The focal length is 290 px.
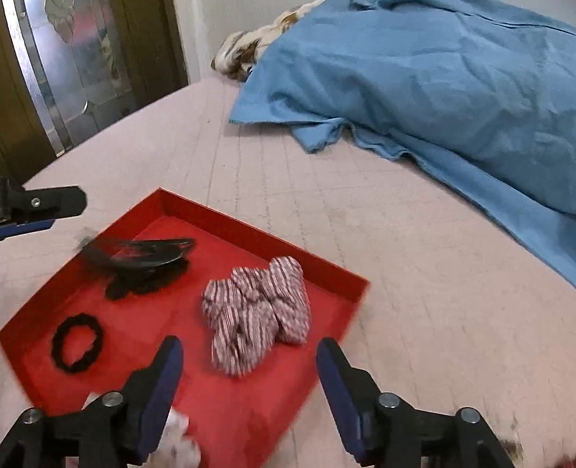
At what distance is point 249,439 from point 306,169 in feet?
1.057

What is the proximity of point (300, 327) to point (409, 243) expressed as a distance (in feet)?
0.541

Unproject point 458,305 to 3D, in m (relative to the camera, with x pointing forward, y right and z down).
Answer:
(0.239, 0.166, 0.062)

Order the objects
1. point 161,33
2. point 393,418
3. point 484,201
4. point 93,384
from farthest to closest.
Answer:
point 161,33 → point 484,201 → point 93,384 → point 393,418

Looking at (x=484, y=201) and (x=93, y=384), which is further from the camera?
(x=484, y=201)

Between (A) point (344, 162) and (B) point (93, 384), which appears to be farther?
(A) point (344, 162)

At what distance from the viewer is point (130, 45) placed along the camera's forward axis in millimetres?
751

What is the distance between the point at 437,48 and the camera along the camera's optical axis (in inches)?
14.42

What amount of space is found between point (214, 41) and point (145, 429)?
1216 mm

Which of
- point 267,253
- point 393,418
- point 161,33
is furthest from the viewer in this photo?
point 161,33

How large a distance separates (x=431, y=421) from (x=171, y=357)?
0.093 metres

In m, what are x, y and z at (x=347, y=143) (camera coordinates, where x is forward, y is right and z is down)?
(0.445, 0.097, -0.145)

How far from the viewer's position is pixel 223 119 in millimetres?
496

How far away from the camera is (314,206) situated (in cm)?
32.9

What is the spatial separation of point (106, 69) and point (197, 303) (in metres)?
0.958

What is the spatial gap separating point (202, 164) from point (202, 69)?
2.873ft

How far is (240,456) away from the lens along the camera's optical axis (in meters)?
0.145

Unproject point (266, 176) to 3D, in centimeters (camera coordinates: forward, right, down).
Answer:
(37.1, -2.6, -7.5)

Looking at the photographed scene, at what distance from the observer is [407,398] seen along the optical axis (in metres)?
0.180

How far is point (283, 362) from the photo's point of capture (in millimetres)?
197

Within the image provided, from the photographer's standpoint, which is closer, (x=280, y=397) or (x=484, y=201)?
(x=280, y=397)

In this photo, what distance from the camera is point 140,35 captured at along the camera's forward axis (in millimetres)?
760

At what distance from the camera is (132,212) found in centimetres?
26.6
